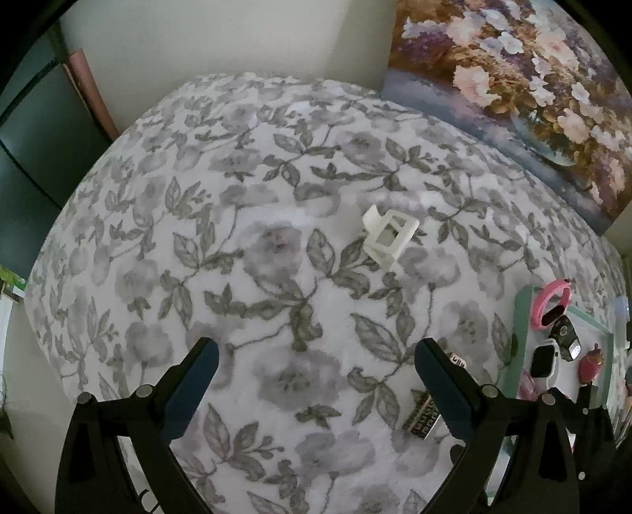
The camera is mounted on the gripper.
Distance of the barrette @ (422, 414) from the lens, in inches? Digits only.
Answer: 6.3
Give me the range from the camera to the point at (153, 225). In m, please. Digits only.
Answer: 0.247
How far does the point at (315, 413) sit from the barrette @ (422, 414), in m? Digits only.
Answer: 0.090
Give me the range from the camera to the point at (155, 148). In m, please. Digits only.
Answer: 0.309
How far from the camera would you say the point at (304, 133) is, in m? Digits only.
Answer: 0.299
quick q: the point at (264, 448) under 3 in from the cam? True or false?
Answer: false
